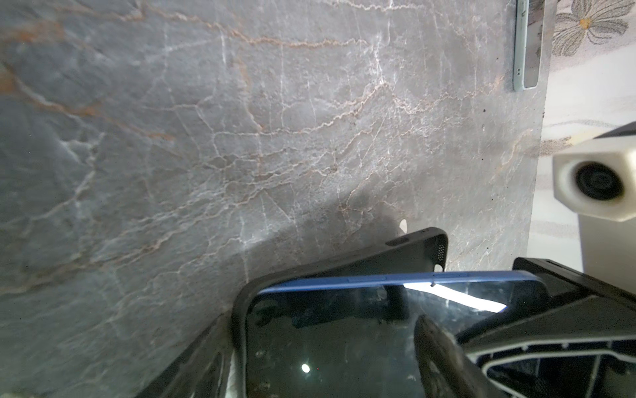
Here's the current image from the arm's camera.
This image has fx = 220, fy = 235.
Estimate the distance from the camera to the spot at (x=522, y=215).
Around 0.387 meters.
How far from the camera would you say the spot at (x=113, y=364) is?
Around 0.076 meters.
Estimate how far from the lens the spot at (x=243, y=195) is.
Around 0.097 meters.
